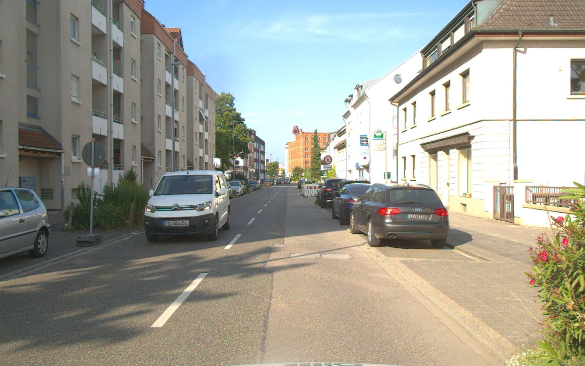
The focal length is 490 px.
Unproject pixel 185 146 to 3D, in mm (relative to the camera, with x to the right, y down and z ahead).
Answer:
(-11323, -3189, 49626)

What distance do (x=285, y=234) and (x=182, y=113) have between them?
3705 centimetres

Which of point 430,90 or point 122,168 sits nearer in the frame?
point 430,90

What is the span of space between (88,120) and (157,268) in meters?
19.4

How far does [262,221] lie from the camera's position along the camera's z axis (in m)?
18.1

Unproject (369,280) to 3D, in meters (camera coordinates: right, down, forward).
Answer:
(1.11, 1.47, 7.57)

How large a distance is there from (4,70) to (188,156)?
36085 millimetres

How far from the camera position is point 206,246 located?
11.5 meters

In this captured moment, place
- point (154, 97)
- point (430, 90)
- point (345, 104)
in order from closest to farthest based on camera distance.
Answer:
point (430, 90)
point (154, 97)
point (345, 104)

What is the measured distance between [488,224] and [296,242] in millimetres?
7219

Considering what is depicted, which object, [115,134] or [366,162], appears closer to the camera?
[115,134]

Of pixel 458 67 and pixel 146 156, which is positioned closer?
pixel 458 67

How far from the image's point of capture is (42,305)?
20.3ft

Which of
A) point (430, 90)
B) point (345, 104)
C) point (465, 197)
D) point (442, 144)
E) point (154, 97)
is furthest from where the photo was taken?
point (345, 104)

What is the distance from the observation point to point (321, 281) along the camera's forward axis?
7.40 metres

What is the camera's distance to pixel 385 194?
11143mm

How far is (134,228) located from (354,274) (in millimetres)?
9766

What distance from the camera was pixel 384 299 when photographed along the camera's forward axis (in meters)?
6.35

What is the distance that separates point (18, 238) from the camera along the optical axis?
8.87m

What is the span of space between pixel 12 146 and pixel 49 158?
413cm

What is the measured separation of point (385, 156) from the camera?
38.8 metres

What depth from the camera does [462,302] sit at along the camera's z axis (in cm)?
621

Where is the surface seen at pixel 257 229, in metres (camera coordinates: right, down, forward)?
(-1.21, 1.44, 15.05)
